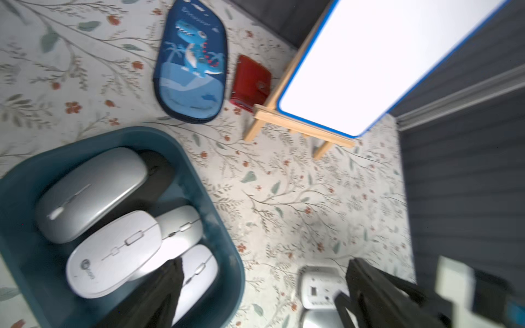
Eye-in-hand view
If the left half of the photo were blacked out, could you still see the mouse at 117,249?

No

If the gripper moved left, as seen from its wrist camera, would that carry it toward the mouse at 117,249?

Yes

